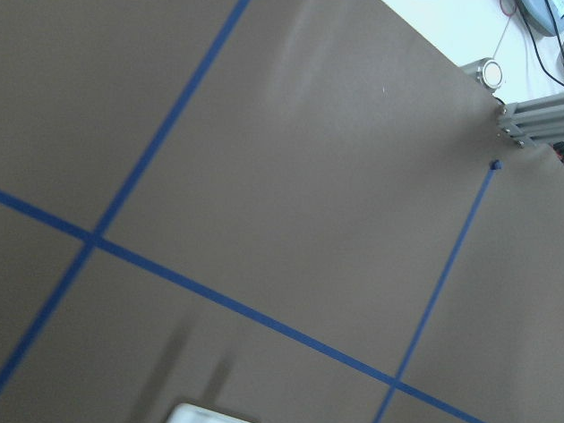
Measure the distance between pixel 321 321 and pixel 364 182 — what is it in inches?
6.69

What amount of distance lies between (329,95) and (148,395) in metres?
0.368

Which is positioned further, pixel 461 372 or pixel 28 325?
pixel 461 372

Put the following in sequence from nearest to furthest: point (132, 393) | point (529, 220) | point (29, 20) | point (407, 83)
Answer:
point (29, 20), point (132, 393), point (407, 83), point (529, 220)

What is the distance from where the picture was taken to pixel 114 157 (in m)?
0.385

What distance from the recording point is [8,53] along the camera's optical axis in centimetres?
35.0

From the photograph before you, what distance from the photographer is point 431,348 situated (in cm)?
54.5

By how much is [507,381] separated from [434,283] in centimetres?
21.2

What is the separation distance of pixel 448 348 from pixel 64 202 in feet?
1.628

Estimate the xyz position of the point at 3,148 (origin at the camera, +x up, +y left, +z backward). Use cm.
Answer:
(5.4, 23.5, -35.0)

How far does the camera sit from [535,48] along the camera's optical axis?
74.5 cm

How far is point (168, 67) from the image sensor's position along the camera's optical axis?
402 millimetres

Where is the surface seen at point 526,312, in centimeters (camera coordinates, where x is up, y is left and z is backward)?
(-15.0, -36.4, -61.6)

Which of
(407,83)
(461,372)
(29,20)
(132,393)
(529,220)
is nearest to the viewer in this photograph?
(29,20)

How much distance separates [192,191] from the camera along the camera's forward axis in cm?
41.4

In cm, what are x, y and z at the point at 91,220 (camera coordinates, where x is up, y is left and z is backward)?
(-0.8, 17.3, -37.9)

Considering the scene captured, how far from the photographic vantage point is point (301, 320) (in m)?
0.467

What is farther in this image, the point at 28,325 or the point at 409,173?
the point at 409,173

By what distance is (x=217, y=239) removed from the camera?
426 mm

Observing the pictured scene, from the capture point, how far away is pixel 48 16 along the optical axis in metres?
0.361

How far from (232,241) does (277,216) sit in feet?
0.185

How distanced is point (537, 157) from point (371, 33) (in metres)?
0.325
